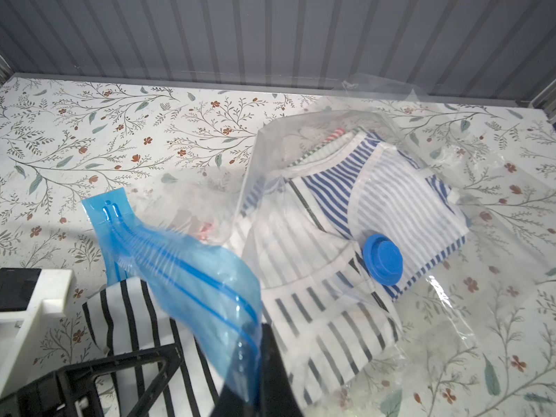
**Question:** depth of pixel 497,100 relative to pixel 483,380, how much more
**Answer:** Approximately 9.1 in

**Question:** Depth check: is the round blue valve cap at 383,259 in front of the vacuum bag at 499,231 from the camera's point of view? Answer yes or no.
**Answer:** Yes

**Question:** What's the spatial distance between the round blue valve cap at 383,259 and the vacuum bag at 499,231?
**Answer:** Approximately 8.9 in

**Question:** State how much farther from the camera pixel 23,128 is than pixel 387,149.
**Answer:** Approximately 3.2 in

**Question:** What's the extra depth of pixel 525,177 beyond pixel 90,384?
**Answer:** Approximately 10.2 in

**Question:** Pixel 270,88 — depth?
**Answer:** Approximately 19.3 in

